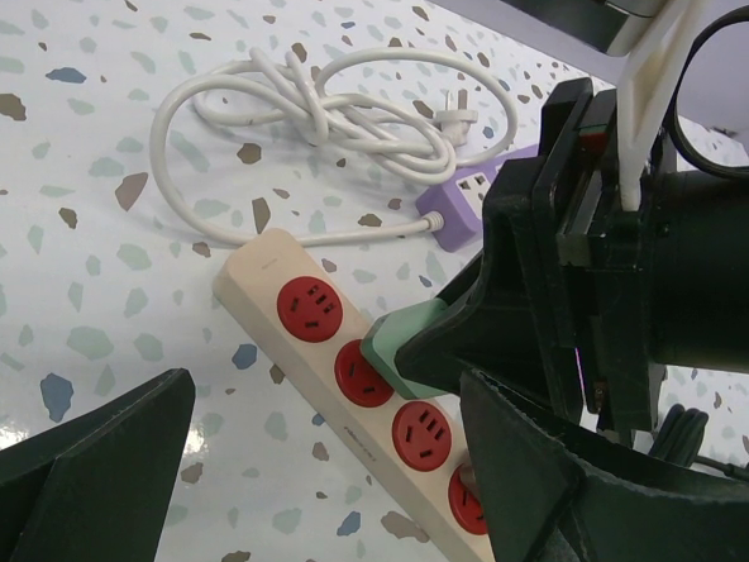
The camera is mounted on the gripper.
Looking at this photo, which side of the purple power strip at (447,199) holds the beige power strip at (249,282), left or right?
left
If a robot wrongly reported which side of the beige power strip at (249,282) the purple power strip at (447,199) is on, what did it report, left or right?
left
